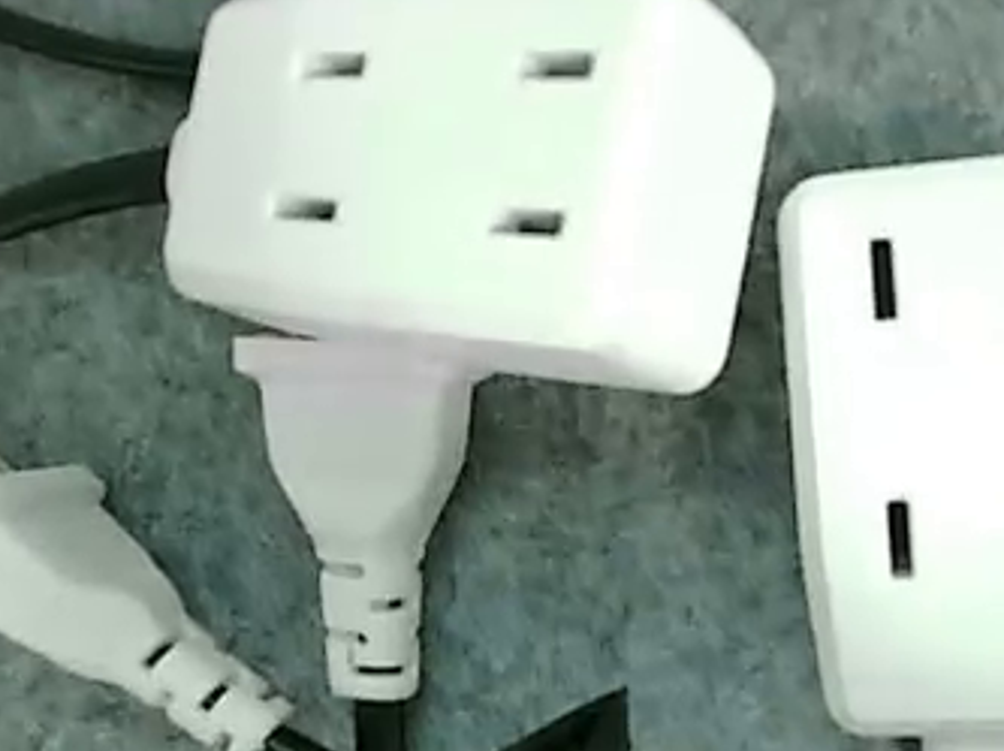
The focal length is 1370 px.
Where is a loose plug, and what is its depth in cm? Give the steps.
Position in the image: (22, 562)
Opposite edges: (27, 649), (105, 495)
Apparent span = √((105 − 27)² + (649 − 495)²) = 173 px
Real span ≈ 1.8 cm
Distance from the camera = focal length × real span ÷ apparent span = 1370 × 1.8 ÷ 173 = 14.3 cm
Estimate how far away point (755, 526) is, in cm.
12.8
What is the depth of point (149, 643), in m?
0.14
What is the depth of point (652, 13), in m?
0.11
